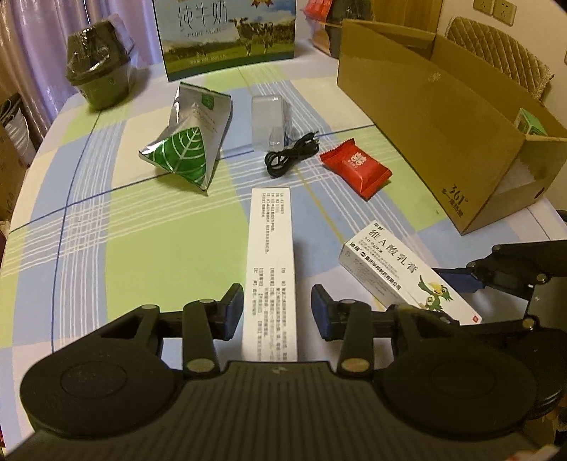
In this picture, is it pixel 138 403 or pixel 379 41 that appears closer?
pixel 138 403

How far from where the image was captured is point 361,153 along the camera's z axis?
0.27 m

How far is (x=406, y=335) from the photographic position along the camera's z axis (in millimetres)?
72

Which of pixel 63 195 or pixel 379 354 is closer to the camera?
pixel 379 354

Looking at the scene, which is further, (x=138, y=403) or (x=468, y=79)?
(x=468, y=79)

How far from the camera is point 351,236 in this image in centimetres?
23.2

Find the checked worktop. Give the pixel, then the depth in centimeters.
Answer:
[149, 248], 22.4 centimeters

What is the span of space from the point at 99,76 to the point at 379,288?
50.8 centimetres

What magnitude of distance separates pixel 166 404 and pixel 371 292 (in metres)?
0.18

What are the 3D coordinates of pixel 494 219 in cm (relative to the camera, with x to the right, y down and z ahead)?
(24.7, -0.7, 22.9)

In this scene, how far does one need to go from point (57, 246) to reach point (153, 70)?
47.8 cm

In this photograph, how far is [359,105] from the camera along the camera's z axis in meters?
0.36

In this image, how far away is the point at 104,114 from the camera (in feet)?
1.25

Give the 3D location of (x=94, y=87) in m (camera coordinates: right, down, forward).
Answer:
(-0.328, -0.245, 0.337)

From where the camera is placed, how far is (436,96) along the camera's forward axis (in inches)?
8.21

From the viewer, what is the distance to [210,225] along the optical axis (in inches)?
9.46

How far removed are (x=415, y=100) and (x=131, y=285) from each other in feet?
1.12

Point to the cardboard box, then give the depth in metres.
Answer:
(443, 117), 0.210 metres

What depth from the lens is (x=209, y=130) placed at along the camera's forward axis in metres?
0.29
